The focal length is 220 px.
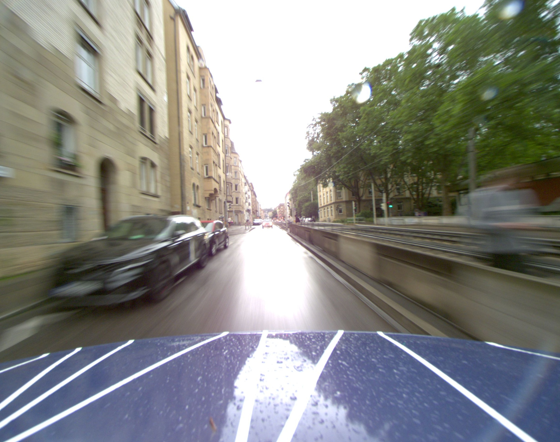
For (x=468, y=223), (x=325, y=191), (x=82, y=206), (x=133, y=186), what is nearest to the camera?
(x=468, y=223)

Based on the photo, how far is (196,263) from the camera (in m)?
6.36

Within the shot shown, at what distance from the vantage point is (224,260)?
28.6 ft

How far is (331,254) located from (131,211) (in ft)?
31.3

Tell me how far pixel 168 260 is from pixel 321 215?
66.7m

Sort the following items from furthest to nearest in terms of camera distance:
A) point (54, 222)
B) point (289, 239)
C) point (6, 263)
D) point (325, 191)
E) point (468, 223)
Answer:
1. point (325, 191)
2. point (289, 239)
3. point (54, 222)
4. point (6, 263)
5. point (468, 223)

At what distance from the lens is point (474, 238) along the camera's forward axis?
289cm

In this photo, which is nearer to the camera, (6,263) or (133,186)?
(6,263)

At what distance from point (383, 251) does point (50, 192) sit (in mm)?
11119

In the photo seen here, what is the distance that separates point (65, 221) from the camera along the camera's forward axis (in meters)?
7.16

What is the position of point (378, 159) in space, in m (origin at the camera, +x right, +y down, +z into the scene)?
(11.49, -7.25, 27.28)

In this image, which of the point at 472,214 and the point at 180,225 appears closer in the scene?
the point at 472,214

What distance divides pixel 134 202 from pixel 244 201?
5282 centimetres

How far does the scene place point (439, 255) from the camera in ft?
28.6

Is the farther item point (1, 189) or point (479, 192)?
point (1, 189)

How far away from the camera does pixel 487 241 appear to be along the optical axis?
279 centimetres

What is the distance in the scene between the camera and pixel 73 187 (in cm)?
724

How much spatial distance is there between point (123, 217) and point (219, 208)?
2050cm

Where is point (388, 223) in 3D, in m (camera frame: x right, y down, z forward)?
(11.39, 0.30, 24.66)

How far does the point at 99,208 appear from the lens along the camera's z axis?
891 cm

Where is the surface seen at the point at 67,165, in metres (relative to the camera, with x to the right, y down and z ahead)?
(-7.09, -1.84, 6.92)

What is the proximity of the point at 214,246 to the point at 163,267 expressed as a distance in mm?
4958

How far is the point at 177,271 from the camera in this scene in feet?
16.1
